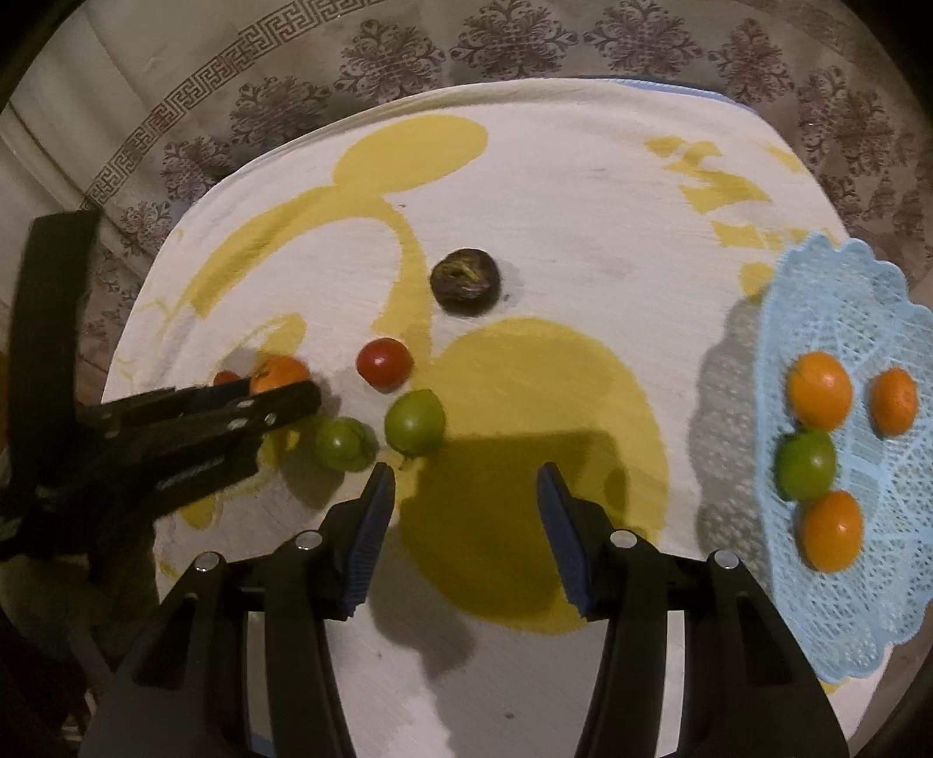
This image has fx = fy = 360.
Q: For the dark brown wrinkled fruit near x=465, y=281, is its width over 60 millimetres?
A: No.
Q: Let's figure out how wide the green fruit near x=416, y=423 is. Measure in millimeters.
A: 30 millimetres.
